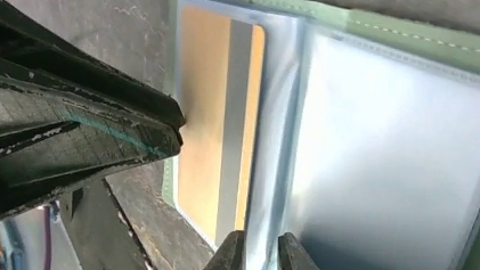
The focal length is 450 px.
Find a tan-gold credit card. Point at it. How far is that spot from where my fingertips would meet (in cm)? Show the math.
Where the fingertips would meet: pixel (260, 242), depth ≈ 14.9 cm
Tan-gold credit card: pixel (219, 63), depth ≈ 16.3 cm
Forward = object depth - fingertip depth = 16.3 - 14.9 = 1.4 cm
Right of the fingertips ≈ -1.5 cm
Down from the fingertips ≈ -6.4 cm
Straight-line distance = sqrt(forward^2 + right^2 + down^2) = sqrt(1.4^2 + (-1.5)^2 + (-6.4)^2) = 6.7 cm
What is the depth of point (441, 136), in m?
0.10
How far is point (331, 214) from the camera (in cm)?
12.8
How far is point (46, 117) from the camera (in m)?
0.15
